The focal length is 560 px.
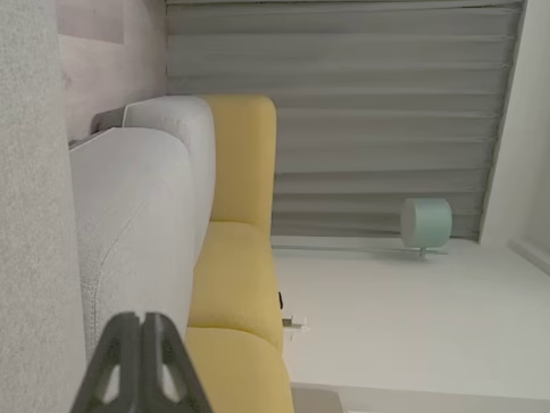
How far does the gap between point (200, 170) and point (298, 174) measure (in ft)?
6.164

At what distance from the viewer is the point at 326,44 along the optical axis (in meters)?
3.644

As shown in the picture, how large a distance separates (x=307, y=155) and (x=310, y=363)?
1846 mm

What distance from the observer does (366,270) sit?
10.882 ft

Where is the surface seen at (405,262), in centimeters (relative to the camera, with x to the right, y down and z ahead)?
(73.8, 33.6, 348.8)

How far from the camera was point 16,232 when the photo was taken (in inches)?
10.08

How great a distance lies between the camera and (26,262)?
26.8 cm

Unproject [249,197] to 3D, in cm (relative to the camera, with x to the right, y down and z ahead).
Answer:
(-13.4, -4.6, 290.6)

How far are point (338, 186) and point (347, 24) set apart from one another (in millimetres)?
963

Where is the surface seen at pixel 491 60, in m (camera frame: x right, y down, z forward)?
(1.231, -0.836, 3.770)

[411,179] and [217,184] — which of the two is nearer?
[217,184]

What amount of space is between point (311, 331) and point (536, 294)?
133.1 cm

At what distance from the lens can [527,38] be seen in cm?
371.3

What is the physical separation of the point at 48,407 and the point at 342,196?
362.0cm

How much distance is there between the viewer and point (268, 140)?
2926 mm

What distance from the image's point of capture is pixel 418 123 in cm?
380.8

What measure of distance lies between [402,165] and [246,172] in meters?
1.344

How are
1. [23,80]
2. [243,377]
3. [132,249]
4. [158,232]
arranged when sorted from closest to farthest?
[23,80] < [132,249] < [158,232] < [243,377]

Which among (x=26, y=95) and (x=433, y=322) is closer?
(x=26, y=95)

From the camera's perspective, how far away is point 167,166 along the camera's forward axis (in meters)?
1.226

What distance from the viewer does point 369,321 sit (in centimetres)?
262.5

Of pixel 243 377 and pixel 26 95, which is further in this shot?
pixel 243 377

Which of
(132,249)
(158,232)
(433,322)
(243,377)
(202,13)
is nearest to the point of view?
(132,249)
